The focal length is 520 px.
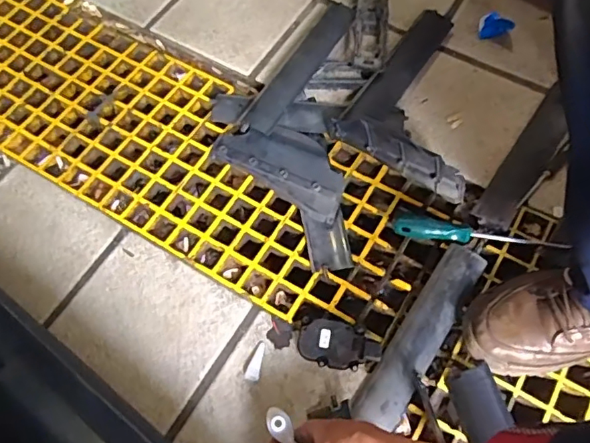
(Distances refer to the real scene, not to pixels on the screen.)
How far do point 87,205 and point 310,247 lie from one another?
31.5 cm

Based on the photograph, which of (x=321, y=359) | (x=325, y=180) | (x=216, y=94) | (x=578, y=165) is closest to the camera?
(x=578, y=165)

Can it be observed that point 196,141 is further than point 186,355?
Yes

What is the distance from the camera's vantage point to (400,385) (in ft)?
1.962

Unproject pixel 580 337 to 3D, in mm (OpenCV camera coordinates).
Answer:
(301, 122, 552)

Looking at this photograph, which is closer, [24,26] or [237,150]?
[237,150]

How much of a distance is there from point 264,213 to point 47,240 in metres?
0.293

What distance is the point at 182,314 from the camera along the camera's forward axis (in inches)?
25.57

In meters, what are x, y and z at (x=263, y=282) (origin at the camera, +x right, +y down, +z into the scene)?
(-0.042, 0.080, 0.687)

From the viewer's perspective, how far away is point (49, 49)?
2.850ft

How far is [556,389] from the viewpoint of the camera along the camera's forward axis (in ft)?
1.967

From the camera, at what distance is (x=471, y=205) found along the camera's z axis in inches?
28.40

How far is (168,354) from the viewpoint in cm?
62.9

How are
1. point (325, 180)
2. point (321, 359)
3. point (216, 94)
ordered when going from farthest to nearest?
point (216, 94) > point (325, 180) > point (321, 359)

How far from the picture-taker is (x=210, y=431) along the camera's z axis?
1.925ft

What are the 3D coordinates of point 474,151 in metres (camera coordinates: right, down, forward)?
(0.257, -0.100, 0.752)

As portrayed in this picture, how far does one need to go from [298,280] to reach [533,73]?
19.46 inches

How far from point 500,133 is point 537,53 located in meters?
0.175

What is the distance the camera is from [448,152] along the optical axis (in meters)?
0.751

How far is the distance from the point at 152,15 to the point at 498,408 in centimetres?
79.4

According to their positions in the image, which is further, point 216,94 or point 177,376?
point 216,94

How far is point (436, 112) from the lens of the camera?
2.572 ft

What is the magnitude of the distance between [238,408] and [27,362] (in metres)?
0.234
